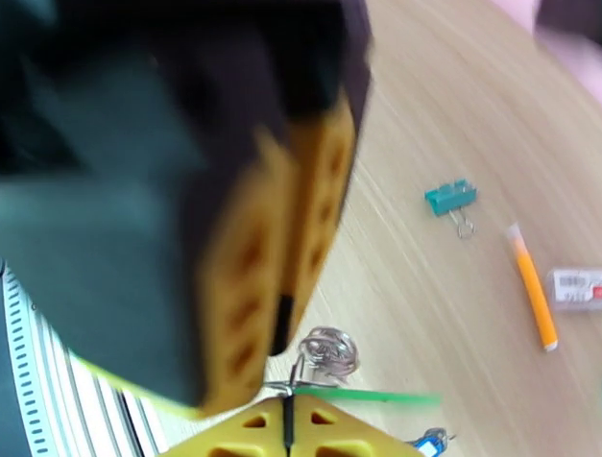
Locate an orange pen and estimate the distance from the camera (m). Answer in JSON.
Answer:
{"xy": [532, 286], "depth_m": 0.341}

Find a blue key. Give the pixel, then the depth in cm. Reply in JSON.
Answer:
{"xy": [429, 440], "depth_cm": 29.2}

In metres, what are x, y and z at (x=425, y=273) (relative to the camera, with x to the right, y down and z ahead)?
(0.118, 0.042, 0.368)

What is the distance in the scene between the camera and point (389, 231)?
0.390 meters

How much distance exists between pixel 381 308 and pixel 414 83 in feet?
0.976

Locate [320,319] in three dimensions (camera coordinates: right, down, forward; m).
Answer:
(0.017, 0.080, 0.353)

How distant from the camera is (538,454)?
275mm

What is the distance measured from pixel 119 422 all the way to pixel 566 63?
77.8cm

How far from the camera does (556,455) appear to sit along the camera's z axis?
0.271m

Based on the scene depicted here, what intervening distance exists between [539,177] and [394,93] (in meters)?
0.208

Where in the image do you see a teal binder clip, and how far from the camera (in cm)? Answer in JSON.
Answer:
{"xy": [451, 198], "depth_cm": 39.0}

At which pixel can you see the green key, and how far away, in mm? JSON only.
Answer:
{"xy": [367, 396], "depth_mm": 320}

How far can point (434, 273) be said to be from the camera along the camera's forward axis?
0.367m

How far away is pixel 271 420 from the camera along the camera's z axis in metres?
0.078

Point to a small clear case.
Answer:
(589, 288)

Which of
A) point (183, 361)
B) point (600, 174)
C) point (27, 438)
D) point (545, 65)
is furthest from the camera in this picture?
point (545, 65)

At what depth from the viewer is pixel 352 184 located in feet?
1.367

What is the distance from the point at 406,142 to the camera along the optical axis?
0.439 meters

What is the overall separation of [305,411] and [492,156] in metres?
0.426

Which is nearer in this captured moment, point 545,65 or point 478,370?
point 478,370

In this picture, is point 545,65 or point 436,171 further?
point 545,65

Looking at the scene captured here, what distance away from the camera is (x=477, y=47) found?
51.9 centimetres

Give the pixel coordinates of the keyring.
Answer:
[328, 353]
